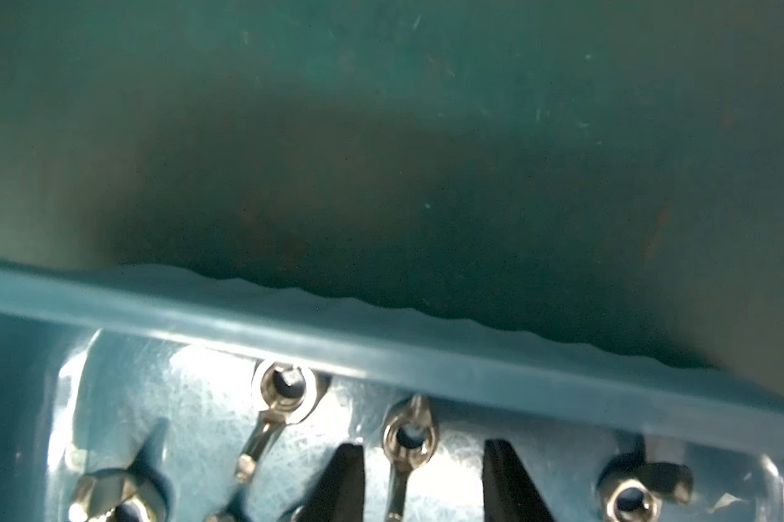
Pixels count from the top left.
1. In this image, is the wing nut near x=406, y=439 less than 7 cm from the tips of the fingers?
Yep
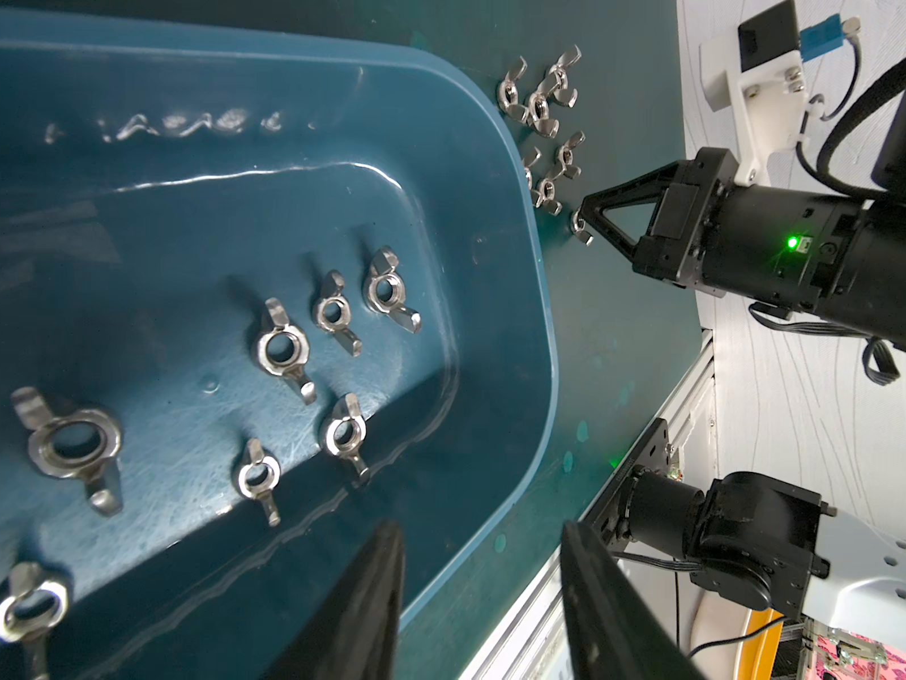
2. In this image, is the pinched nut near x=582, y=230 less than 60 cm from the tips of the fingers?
Yep
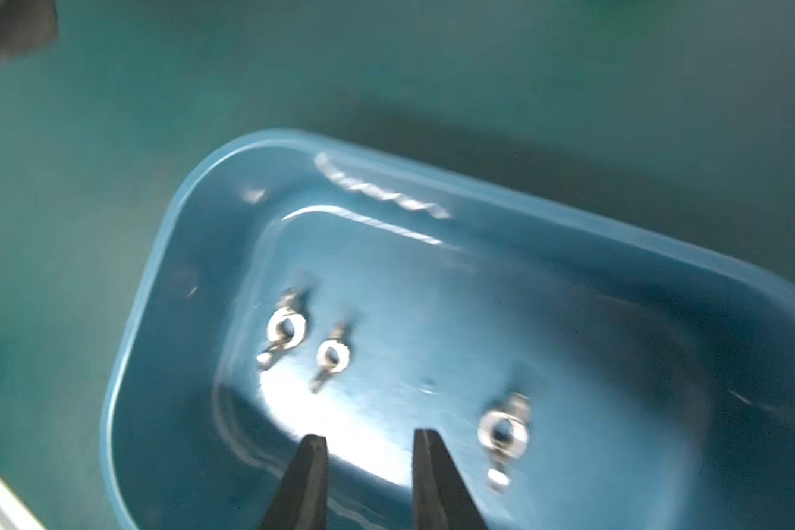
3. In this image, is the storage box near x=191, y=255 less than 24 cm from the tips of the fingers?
Yep
